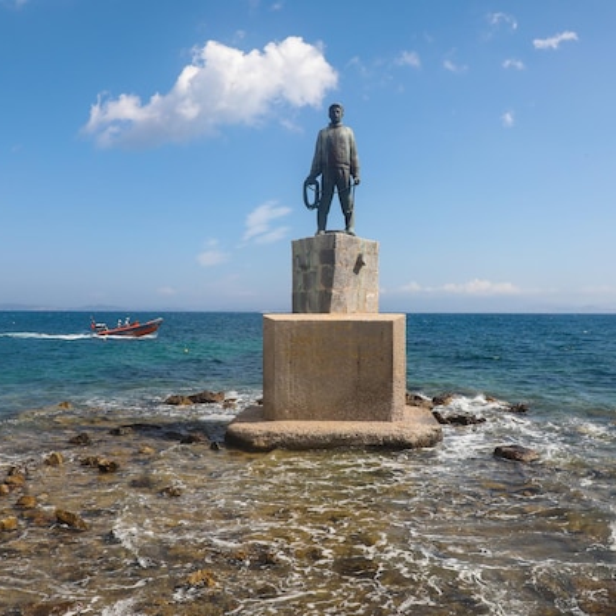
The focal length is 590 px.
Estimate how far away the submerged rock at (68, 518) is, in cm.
558.0
